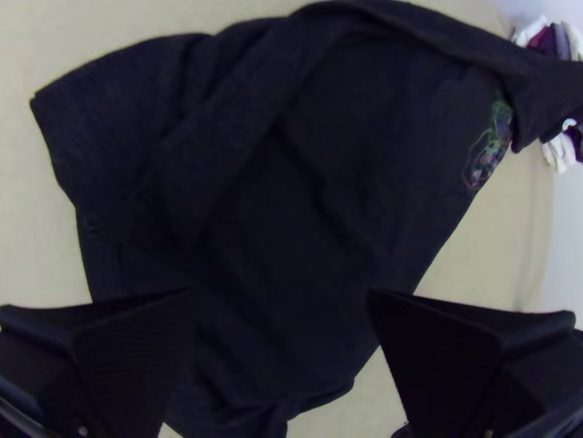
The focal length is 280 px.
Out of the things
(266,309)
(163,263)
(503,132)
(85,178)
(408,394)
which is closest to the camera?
(408,394)

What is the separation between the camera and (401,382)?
78 millimetres

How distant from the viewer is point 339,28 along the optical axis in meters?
0.155

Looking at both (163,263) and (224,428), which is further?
(224,428)

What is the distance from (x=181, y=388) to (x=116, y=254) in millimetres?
107

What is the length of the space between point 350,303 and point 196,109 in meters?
0.170

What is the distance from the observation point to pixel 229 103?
0.467 feet

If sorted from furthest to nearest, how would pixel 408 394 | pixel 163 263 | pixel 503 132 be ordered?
pixel 503 132
pixel 163 263
pixel 408 394

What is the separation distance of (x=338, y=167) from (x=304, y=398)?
0.640 ft

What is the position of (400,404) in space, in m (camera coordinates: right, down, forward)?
(0.142, 0.238, 0.283)

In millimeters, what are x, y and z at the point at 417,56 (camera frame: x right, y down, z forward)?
(111, -143, 197)

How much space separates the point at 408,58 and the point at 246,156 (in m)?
0.167

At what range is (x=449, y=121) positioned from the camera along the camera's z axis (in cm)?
21.0

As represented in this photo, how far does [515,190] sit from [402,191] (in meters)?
0.317

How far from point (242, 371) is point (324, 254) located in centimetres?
10.4

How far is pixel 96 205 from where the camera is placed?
12.6 cm

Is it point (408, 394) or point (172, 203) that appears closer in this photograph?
point (408, 394)

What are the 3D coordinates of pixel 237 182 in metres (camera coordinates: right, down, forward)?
(-0.032, -0.022, 0.163)

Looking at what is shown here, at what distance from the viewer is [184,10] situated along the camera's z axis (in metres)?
0.134

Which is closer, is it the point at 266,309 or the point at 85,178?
the point at 85,178

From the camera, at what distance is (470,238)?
288mm

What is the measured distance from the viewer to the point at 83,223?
0.415 feet

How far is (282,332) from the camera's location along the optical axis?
7.37 inches
